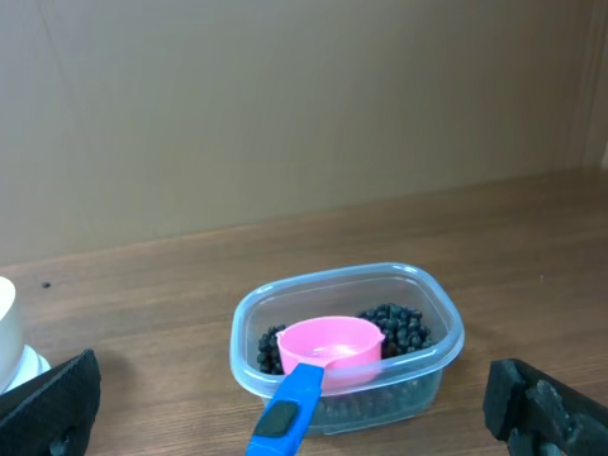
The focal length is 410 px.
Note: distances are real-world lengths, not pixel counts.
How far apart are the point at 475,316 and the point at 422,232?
176 millimetres

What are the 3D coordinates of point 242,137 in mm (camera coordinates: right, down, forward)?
(-88, -130, 589)

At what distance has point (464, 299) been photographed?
41.3 centimetres

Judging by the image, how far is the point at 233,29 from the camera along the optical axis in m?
0.526

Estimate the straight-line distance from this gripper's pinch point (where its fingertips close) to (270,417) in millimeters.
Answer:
127

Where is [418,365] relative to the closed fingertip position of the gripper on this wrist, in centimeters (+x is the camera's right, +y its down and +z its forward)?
(7.2, 5.0, 16.0)

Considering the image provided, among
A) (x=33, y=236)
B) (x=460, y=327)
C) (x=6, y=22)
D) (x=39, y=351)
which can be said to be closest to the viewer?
(x=460, y=327)

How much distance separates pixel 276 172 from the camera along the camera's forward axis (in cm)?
61.7

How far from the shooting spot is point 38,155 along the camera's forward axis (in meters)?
0.570

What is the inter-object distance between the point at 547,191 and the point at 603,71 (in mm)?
192

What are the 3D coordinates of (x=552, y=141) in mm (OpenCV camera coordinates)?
(388, -135, 640)

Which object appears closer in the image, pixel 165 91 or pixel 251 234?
pixel 165 91

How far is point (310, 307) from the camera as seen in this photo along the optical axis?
1.168 feet

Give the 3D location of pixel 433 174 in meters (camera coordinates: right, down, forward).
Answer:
(0.203, -0.084, 0.643)

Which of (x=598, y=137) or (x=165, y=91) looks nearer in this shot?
(x=165, y=91)

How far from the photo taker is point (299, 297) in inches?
13.81

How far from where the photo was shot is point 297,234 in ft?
1.933

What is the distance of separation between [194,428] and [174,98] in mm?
419

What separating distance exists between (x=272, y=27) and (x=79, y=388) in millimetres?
532

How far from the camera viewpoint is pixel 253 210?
0.641m

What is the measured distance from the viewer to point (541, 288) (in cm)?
41.3

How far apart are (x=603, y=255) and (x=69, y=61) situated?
0.679m

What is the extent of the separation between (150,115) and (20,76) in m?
0.165

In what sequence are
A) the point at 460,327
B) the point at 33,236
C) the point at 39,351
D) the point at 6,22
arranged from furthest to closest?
the point at 33,236
the point at 6,22
the point at 39,351
the point at 460,327

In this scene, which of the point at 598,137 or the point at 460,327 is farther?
the point at 598,137

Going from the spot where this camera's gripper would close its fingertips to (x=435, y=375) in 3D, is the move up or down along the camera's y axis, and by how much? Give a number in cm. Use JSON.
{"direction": "down", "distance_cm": 6.5}

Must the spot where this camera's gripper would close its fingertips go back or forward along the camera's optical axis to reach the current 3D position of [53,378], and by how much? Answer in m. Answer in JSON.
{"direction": "back", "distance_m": 0.017}
